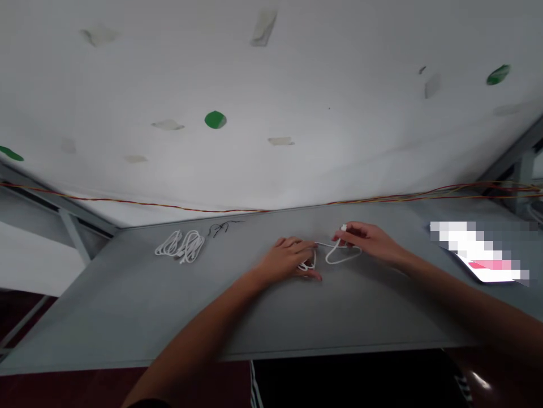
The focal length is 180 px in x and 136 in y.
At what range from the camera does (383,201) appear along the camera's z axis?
0.52 metres

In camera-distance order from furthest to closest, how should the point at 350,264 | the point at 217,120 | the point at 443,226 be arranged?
the point at 443,226 → the point at 350,264 → the point at 217,120

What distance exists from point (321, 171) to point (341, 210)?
0.579ft

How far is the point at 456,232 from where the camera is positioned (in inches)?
19.27

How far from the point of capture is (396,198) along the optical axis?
0.51 meters

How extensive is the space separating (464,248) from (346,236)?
1.303 ft

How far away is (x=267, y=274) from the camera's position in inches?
13.70

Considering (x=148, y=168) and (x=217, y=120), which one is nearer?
(x=217, y=120)

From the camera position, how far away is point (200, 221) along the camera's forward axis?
0.58m

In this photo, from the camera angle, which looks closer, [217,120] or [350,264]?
[217,120]

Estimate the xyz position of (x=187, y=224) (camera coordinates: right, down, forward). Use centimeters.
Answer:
(-26.3, 8.5, 58.6)

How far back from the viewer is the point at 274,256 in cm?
36.5

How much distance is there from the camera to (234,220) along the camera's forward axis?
56.2cm

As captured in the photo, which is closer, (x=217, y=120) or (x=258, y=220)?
(x=217, y=120)

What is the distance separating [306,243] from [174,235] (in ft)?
1.26

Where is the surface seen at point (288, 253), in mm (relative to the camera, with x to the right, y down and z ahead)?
(36, 132, 364)

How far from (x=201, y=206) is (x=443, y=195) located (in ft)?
2.29

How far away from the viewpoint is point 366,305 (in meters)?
0.36

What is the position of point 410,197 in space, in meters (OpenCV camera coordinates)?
(0.398, -0.026, 0.501)

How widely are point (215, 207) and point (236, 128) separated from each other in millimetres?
282

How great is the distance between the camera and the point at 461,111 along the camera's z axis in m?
0.32

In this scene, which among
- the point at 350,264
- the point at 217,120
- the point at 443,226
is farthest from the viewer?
the point at 443,226

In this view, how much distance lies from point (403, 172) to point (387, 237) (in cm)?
25.6
